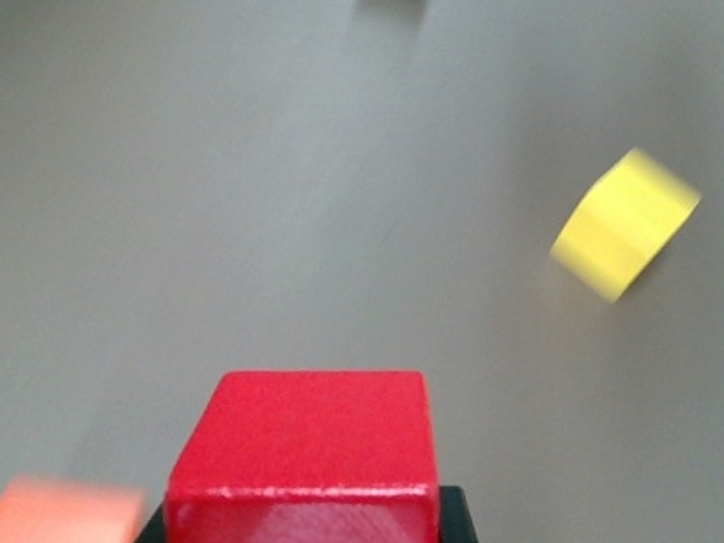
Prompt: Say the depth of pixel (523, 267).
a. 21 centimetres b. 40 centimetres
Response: b. 40 centimetres

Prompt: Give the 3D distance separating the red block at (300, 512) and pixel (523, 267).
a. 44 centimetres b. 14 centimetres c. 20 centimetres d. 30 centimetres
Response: d. 30 centimetres

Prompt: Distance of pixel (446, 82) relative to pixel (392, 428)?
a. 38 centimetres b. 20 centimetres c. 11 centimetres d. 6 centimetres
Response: a. 38 centimetres

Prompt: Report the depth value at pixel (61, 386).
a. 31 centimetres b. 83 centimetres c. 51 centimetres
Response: a. 31 centimetres

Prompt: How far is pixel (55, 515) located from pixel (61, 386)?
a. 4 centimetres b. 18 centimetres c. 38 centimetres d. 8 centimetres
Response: d. 8 centimetres

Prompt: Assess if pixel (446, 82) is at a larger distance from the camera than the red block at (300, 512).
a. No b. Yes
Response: b. Yes

